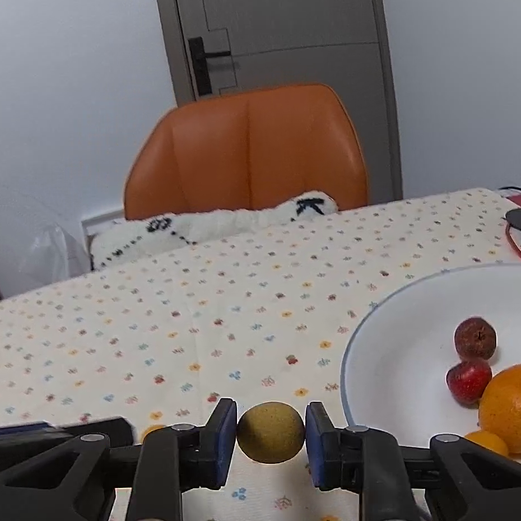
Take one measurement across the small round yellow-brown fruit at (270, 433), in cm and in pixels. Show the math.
Actual size: about 2.0 cm
Edges: (270, 401), (270, 464)
Apparent size = 464 - 401 = 63 px
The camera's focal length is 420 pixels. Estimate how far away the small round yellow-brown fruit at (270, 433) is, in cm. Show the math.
Depth = focal length * actual size / apparent size = 420 * 2.0 / 63 = 13.3 cm
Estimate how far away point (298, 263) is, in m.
0.387
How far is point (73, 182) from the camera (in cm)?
149.6
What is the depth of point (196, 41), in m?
1.322
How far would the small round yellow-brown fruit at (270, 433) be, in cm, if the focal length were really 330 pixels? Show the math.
Depth = focal length * actual size / apparent size = 330 * 2.0 / 63 = 10.5 cm
